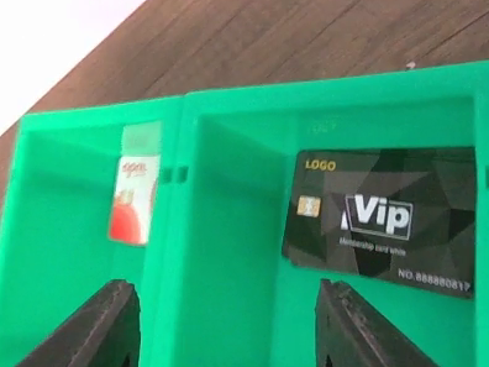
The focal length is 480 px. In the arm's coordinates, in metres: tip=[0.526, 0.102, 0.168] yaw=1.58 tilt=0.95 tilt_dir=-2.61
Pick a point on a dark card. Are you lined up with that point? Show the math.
Dark card: pixel (385, 214)
Going straight down, the gripper lands at: (416, 310)
Error right in the picture ≈ -0.006 m
Error up in the picture ≈ 0.040 m
Picture right, in the arm's axes = (cos(yaw), sin(yaw)) = (cos(1.58), sin(1.58)) = (-0.009, 1.000)
Picture up, in the arm's axes = (-sin(yaw), cos(yaw)) = (-1.000, -0.009)
Move = error right × picture right + error up × picture up = -0.006 × (-0.009, 1.000) + 0.040 × (-1.000, -0.009) = (-0.040, -0.006) m
Goal = tip + move = (0.526, 0.102) + (-0.040, -0.006) = (0.486, 0.096) m
Distance to move = √((-0.040)² + (-0.006)²) = 0.040 m
Lined up (within 0.02 m)? 0.040 ≥ 0.02, so no
